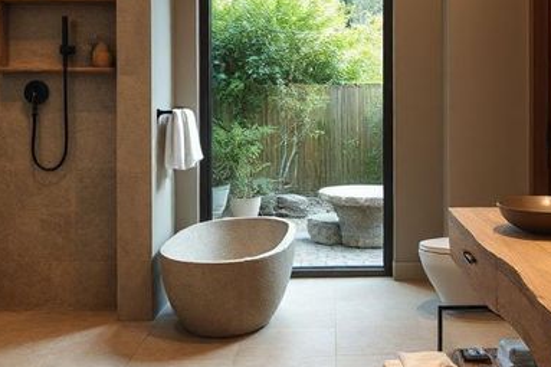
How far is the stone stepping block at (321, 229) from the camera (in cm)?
511.7
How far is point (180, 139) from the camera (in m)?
4.379
